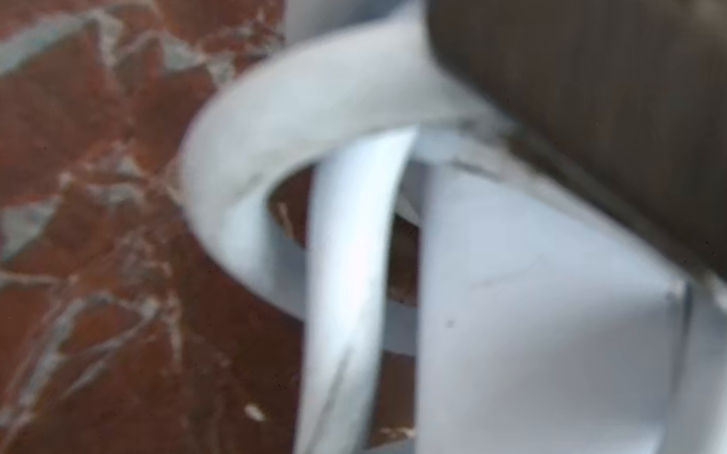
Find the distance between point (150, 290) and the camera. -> Approximately 0.093m.
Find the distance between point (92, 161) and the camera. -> Approximately 0.093m.
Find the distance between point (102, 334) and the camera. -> Approximately 0.089m.
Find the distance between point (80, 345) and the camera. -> Approximately 0.088m.
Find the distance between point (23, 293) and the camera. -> Approximately 0.086m.
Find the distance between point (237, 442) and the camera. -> Approximately 0.094m.
